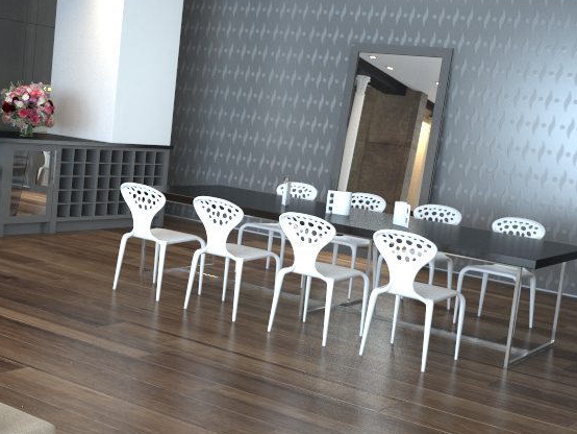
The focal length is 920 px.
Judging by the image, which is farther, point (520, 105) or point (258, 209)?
point (520, 105)

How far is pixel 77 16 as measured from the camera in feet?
32.6

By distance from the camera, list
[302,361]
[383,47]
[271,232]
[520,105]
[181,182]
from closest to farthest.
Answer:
[302,361] < [271,232] < [520,105] < [383,47] < [181,182]

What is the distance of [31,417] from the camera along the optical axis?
8.08 feet

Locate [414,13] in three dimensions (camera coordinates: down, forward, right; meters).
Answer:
(-2.15, 9.75, 1.32)

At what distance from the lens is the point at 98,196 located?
9.93 m

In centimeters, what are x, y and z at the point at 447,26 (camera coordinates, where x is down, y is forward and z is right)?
(-196, 955, 164)

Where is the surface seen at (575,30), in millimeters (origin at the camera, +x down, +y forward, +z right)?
(-1779, 8827, 2746)

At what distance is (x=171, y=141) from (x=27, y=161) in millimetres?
2968

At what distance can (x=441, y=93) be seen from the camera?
9.53 m

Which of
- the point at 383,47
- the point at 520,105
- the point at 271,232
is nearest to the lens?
the point at 271,232

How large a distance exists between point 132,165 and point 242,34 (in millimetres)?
2155

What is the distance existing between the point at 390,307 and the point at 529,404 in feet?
7.77

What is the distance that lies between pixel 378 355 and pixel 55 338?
6.55 ft

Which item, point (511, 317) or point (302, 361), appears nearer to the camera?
point (302, 361)

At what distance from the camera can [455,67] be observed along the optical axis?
31.2 feet

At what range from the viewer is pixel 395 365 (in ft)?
18.6

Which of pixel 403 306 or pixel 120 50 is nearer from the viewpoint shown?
pixel 403 306

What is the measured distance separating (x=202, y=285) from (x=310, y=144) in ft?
11.3

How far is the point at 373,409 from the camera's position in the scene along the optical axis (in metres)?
4.76

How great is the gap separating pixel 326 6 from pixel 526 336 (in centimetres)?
491

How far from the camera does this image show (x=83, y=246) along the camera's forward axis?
8.72m

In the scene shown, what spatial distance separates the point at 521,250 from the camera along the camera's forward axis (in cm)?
606
